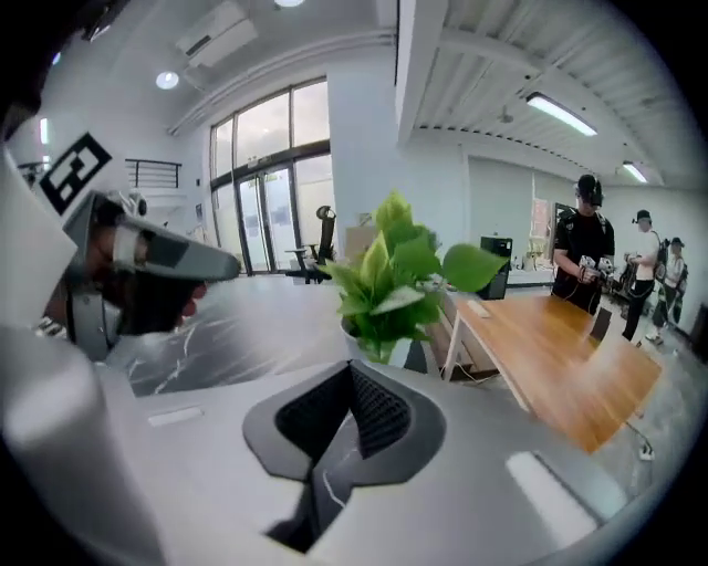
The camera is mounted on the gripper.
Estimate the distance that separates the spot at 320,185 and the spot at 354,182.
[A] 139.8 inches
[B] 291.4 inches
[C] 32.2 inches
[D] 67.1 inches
C
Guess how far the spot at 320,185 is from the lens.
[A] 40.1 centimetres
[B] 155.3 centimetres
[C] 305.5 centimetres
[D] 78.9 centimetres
C
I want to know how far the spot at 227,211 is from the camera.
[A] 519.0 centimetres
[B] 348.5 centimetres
B
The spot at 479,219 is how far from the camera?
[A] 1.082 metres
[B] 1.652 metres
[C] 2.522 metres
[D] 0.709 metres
C
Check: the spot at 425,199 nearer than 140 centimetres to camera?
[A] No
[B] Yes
A
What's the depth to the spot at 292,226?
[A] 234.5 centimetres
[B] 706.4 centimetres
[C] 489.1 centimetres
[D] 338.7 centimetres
D
